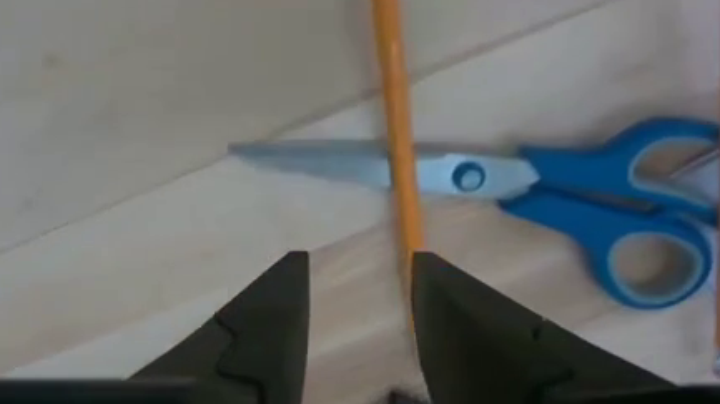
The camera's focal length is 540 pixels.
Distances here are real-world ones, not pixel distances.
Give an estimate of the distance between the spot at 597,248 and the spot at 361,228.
A straight line from the spot at 597,248 to the spot at 361,228 would be 0.087m long.
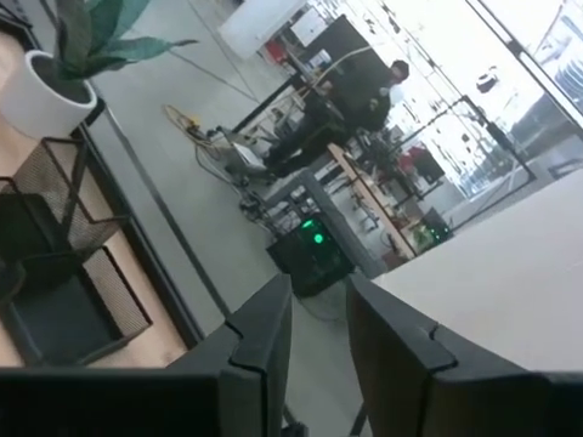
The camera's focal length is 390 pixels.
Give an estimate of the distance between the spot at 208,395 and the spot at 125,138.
A straight line from the spot at 208,395 to the spot at 125,138 would be 2.550m long.
